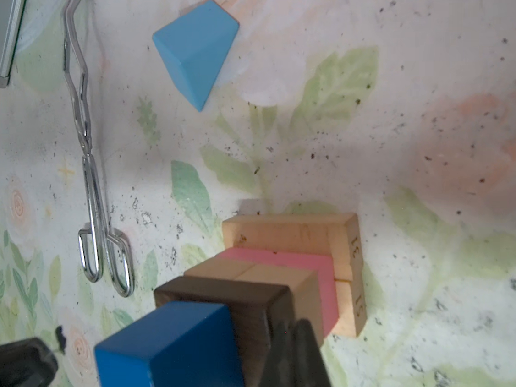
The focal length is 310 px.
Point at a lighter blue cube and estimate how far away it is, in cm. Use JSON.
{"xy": [169, 364], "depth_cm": 8.3}
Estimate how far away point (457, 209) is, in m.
0.123
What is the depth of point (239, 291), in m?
0.108
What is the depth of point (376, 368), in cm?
14.8
